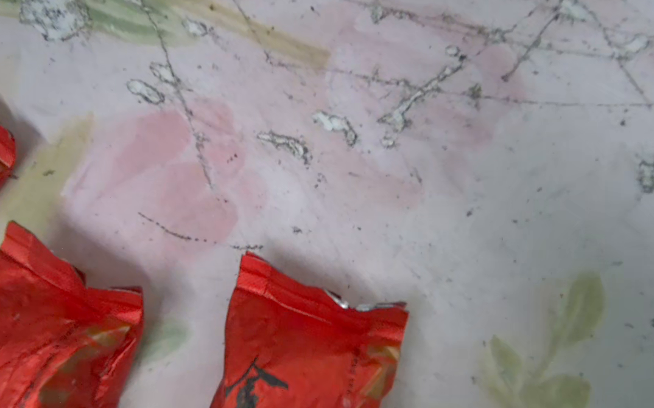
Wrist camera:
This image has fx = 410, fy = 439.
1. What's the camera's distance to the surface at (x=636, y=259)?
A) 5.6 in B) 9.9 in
A
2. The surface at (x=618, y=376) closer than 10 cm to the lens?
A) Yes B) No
B
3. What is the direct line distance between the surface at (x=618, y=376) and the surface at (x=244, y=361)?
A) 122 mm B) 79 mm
A
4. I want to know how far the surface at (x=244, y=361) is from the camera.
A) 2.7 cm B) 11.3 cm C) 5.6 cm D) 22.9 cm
B
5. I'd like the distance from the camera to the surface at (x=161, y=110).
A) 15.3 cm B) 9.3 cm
A
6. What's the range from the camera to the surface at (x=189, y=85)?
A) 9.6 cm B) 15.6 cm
B
